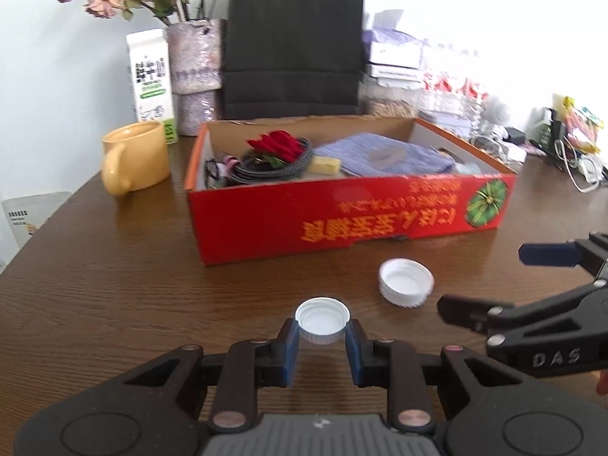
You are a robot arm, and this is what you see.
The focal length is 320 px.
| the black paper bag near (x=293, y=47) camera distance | 496 mm. |
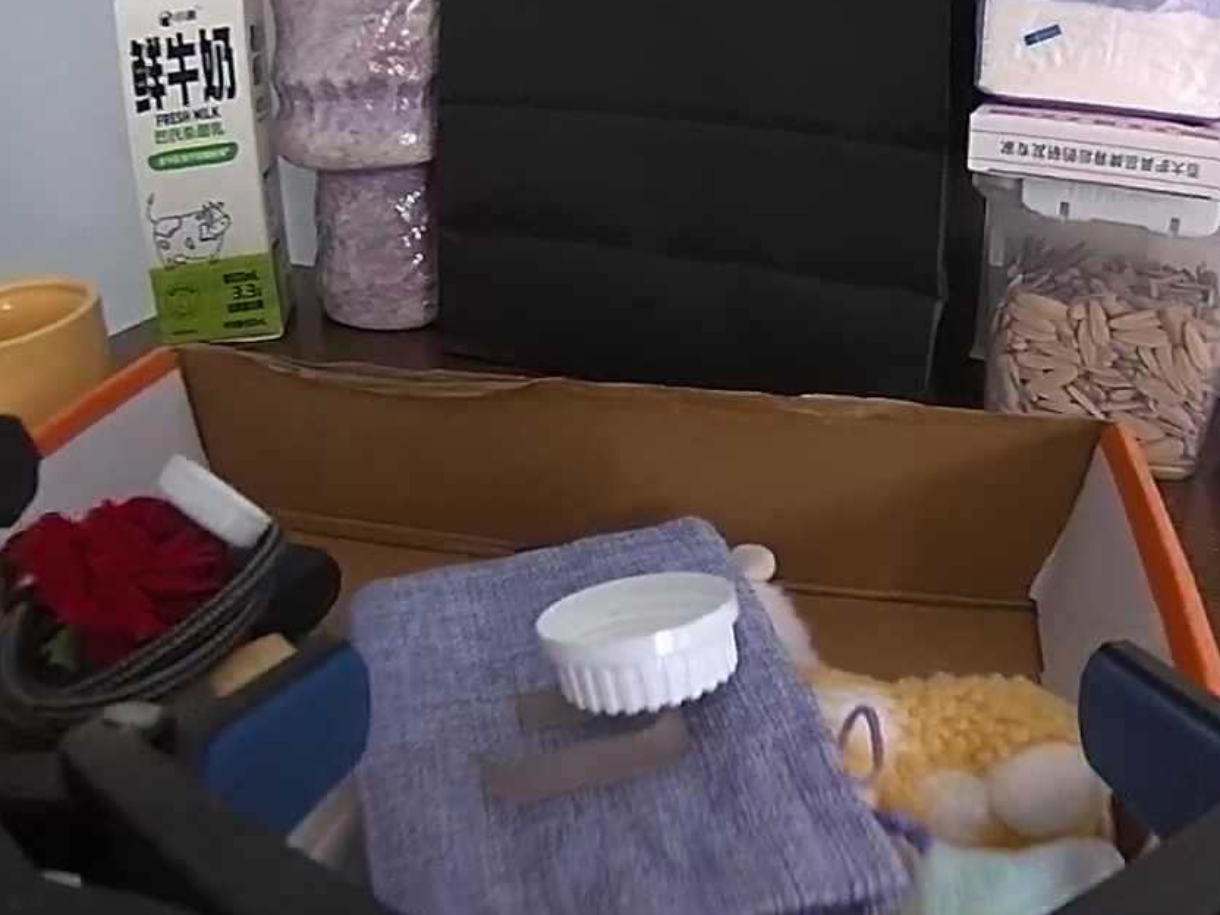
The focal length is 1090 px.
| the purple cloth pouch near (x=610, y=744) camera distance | 206 mm. |
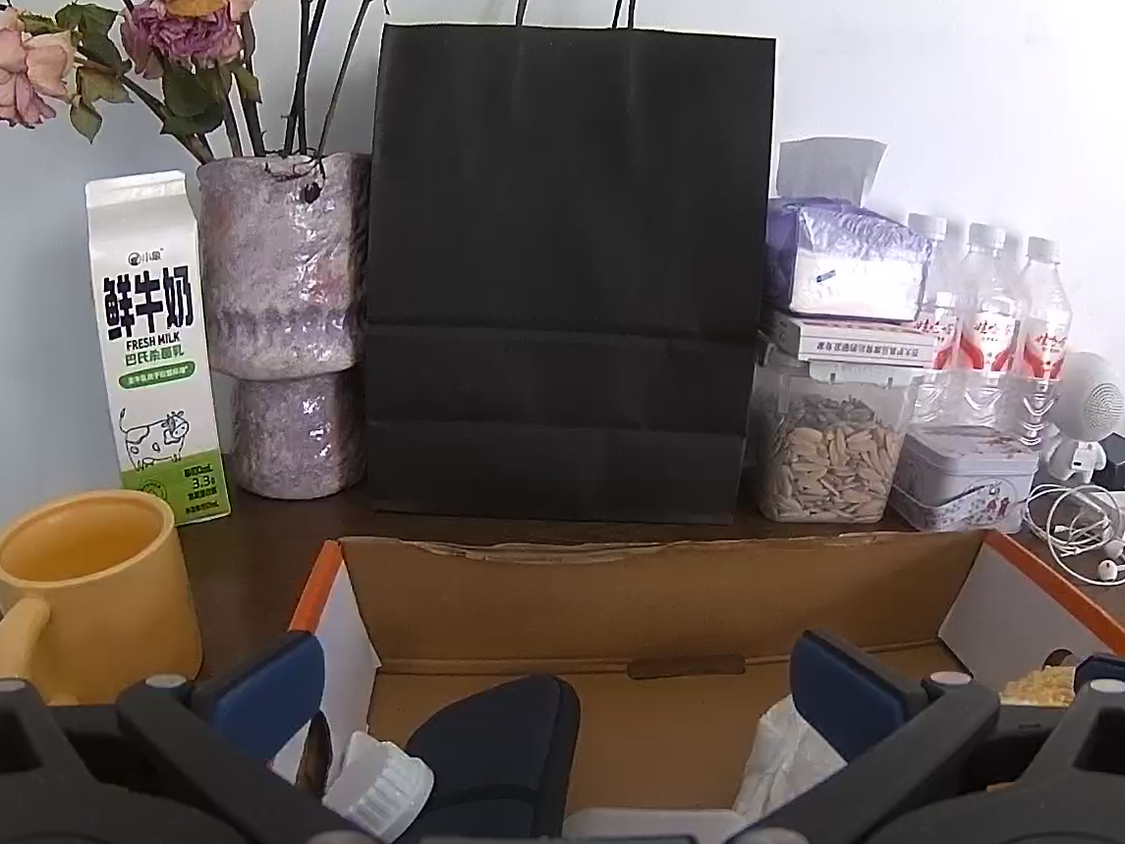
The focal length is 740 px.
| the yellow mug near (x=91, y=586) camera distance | 250 mm. |
